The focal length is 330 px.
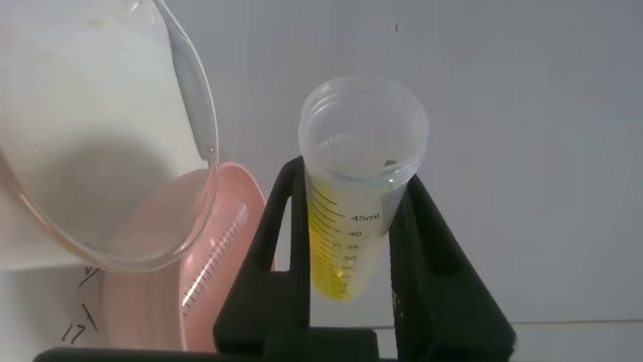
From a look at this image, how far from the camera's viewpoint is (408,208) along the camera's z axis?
0.323ft

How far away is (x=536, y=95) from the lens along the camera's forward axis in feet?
0.891

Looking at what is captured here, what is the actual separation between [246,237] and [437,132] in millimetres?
191

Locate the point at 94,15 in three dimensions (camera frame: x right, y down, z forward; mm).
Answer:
(-139, -105, 200)

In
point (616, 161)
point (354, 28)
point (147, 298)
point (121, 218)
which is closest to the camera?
point (147, 298)

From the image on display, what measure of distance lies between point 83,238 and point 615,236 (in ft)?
1.456

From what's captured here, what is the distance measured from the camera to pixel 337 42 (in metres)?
0.268

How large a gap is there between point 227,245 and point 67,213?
0.117m

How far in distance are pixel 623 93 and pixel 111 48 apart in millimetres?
390

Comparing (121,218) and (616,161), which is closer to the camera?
(121,218)

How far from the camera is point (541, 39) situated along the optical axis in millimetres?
255

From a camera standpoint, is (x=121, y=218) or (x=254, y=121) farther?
(x=254, y=121)

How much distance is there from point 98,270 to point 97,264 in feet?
0.035

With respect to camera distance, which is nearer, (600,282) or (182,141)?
(182,141)

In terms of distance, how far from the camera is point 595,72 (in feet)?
0.856

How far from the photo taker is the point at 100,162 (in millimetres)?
196

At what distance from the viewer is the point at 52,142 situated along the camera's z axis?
16.6 cm

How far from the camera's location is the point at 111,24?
0.213 meters

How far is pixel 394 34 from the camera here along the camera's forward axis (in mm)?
262

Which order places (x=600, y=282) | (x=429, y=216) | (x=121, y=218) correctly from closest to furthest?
(x=429, y=216) < (x=121, y=218) < (x=600, y=282)

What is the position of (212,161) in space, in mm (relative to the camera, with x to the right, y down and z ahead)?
(-105, -23, 321)

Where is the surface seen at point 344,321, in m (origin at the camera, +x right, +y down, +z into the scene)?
(0.030, 0.164, 0.390)

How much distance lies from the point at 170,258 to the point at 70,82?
119 mm
